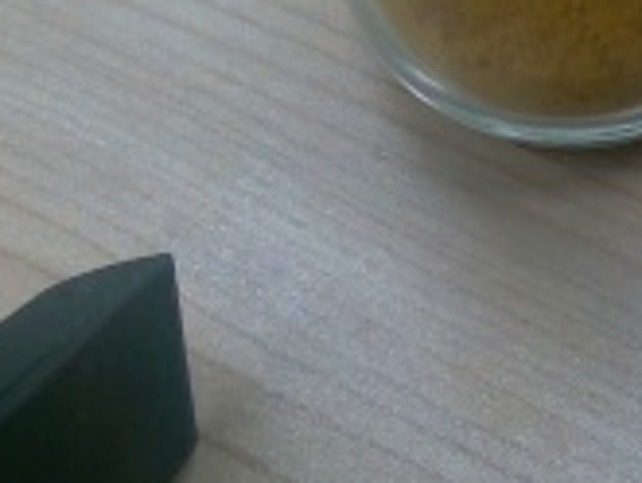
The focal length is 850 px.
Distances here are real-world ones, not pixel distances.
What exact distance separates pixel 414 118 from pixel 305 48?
20mm

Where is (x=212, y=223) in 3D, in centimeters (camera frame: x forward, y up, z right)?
(11.5, 0.2, -1.3)

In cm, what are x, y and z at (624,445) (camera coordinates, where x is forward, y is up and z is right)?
(9.1, -2.3, 3.4)

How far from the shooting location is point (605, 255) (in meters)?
0.102

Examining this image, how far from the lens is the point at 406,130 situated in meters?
0.115

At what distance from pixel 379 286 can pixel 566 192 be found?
27 millimetres

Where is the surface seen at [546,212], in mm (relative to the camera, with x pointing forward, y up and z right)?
(106, 4, 29)

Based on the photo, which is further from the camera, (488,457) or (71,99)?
(71,99)

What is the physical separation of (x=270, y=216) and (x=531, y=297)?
0.035 metres

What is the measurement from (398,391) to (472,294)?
15mm

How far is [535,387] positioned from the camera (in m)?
0.097

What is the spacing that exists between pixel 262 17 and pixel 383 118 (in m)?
0.026

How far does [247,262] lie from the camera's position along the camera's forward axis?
0.111 m

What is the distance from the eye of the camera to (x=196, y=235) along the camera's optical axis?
4.50 inches

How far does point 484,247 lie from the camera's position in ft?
0.346

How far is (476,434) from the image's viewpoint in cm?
9.6

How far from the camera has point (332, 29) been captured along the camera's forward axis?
125mm

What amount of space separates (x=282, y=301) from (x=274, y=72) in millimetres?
35

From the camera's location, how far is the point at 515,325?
0.329 feet
